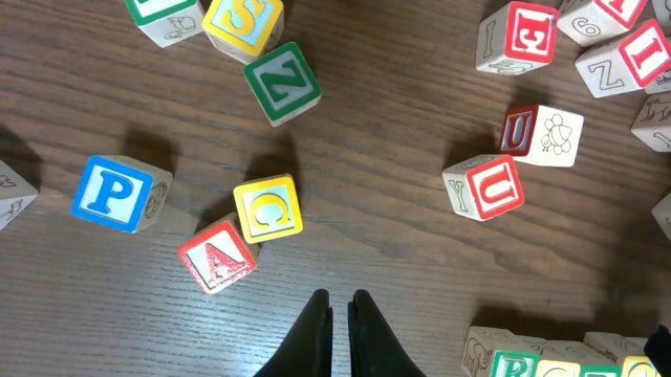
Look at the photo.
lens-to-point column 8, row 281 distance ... 18 cm.
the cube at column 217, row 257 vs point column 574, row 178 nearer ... The cube at column 217, row 257.
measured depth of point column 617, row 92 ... 21 cm.
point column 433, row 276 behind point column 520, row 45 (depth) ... 4 cm.
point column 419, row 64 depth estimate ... 21 cm.
